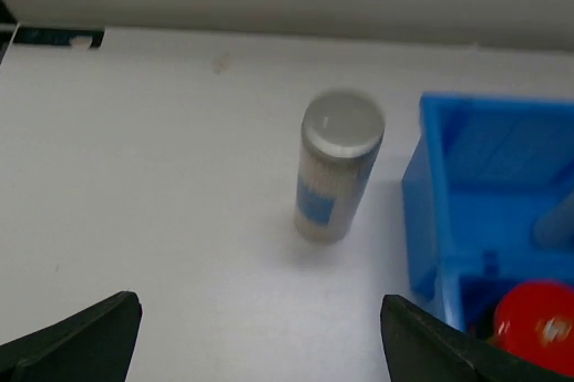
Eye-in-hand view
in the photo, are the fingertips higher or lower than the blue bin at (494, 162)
lower
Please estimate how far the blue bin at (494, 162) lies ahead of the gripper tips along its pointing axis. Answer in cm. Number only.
26.0
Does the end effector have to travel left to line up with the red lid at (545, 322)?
no
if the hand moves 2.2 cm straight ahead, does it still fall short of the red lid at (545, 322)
yes
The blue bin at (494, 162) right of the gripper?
yes
